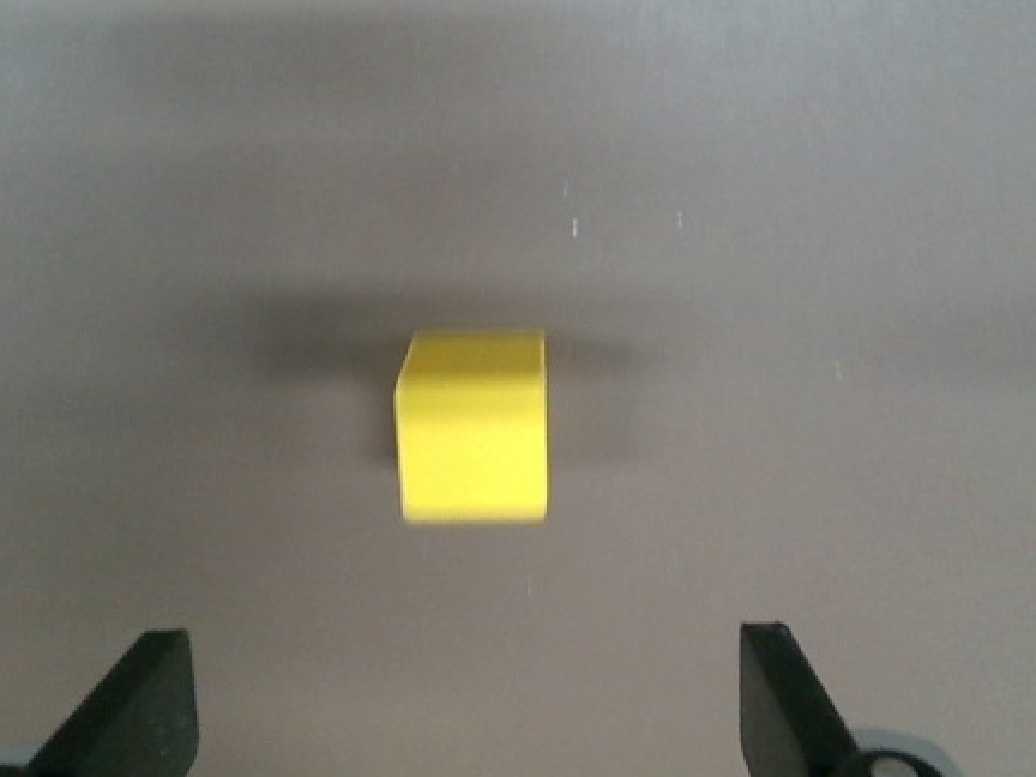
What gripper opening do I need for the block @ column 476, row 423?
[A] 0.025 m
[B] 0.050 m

[B]

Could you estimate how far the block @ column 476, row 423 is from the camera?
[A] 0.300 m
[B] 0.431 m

[A]

